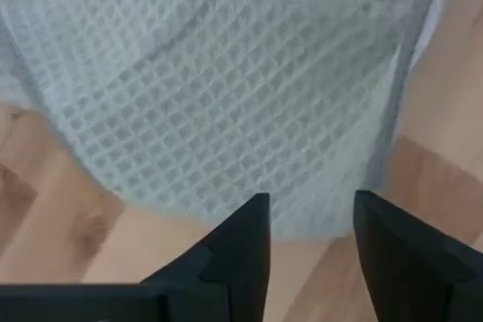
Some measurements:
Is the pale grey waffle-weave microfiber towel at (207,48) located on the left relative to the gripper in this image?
yes

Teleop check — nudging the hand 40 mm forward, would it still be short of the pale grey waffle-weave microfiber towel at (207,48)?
yes

